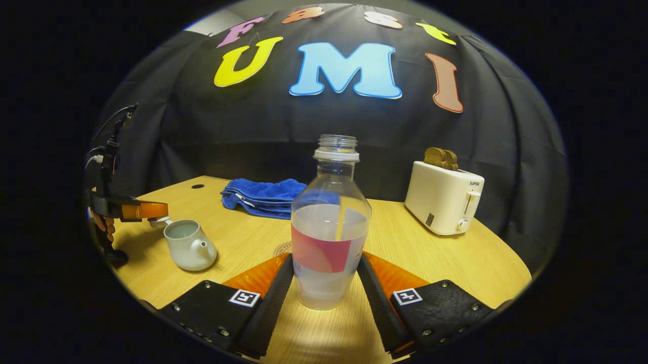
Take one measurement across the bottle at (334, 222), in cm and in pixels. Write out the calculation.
True size ≈ 5.4 cm
Opposite edges: (291, 220), (369, 225)
Size in the image = √((369 - 291)² + (225 - 220)²) = 78 px
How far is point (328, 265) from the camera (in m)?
0.102
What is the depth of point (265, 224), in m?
0.316
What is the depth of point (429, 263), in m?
0.206
